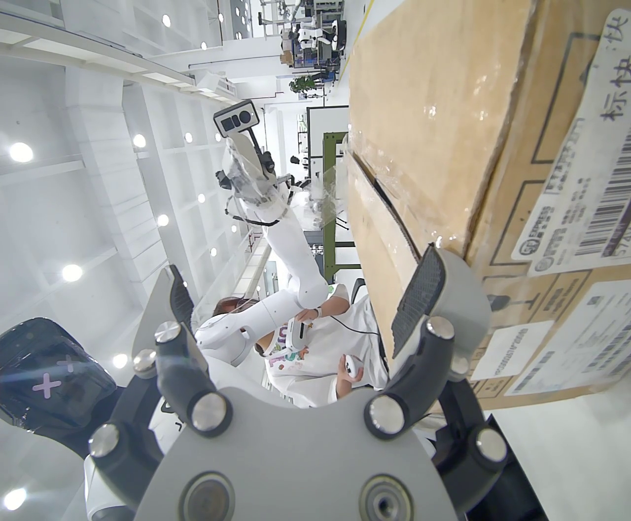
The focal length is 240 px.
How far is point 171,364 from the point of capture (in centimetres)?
6.7

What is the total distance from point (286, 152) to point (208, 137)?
2200 millimetres

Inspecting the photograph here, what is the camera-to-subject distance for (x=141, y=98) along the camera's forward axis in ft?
14.816

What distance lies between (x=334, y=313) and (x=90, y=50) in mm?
5004

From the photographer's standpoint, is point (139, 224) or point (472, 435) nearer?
point (472, 435)

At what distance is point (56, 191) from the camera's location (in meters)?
3.324

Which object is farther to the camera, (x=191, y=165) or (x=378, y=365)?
(x=191, y=165)

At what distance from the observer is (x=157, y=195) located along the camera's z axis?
506.0 cm

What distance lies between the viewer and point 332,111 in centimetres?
163.4

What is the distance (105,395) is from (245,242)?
721.8 cm

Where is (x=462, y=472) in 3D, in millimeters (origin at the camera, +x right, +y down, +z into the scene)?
(40, 57, 54)

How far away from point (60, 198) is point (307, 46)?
228.78 inches

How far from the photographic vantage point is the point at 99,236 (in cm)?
394.9

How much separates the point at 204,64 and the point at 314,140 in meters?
6.164

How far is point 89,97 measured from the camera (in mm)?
3574

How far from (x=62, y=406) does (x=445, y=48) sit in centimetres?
64.1

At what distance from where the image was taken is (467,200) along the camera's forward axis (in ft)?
0.272

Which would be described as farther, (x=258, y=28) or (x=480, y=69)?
(x=258, y=28)

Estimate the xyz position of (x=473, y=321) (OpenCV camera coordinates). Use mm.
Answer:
(56, 24, 75)

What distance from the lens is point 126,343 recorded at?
4.135 meters

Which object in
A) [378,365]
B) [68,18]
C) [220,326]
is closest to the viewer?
[220,326]

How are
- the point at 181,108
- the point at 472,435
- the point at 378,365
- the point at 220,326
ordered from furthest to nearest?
the point at 181,108, the point at 378,365, the point at 220,326, the point at 472,435

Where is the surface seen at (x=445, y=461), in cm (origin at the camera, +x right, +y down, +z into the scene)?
(4.0, 6.0, 6.1)
